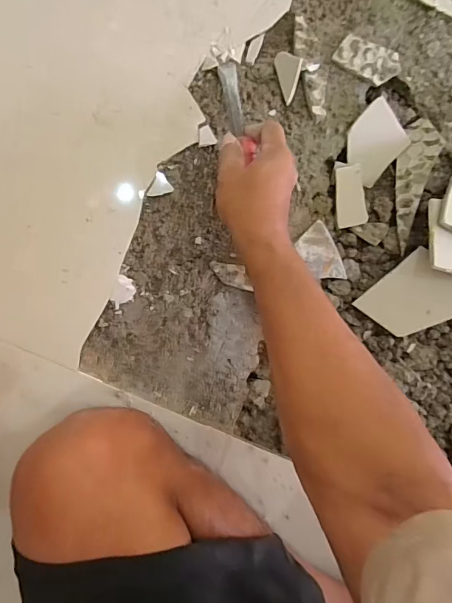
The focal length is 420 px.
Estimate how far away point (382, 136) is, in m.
0.529
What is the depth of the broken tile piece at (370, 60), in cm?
52.3
